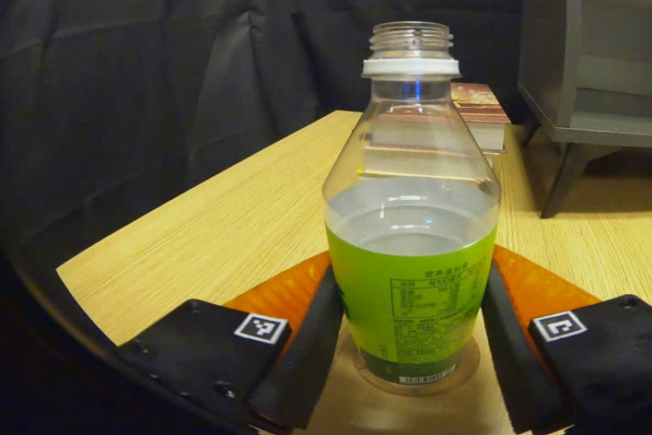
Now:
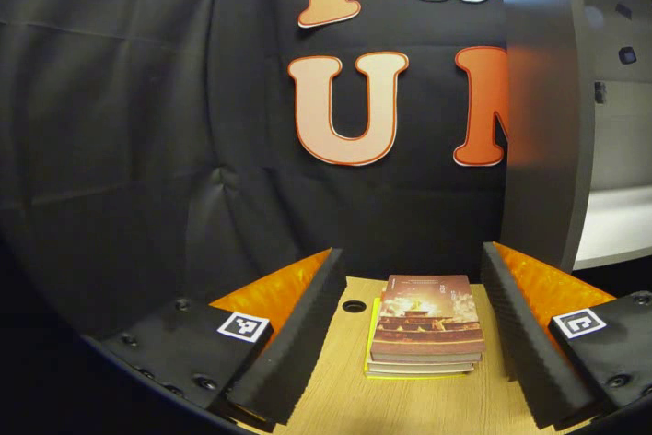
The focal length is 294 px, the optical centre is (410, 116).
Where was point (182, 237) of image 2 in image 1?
[202, 76]
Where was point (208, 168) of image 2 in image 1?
[238, 11]
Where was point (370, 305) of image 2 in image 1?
hidden
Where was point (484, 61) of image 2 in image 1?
out of view
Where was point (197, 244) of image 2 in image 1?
[216, 85]
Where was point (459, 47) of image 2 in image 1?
out of view
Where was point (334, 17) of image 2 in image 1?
out of view
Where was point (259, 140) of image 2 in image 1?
out of view
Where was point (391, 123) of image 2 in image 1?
out of view
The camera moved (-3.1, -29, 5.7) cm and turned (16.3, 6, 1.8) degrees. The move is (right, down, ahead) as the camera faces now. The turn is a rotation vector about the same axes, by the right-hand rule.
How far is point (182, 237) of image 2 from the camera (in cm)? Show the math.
Match in image 1: (202, 76)
Lens distortion: too large to triangulate
Depth ≈ 54.1 cm
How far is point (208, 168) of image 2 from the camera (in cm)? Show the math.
Match in image 1: (238, 11)
Lens distortion: too large to triangulate
Depth ≈ 68.7 cm
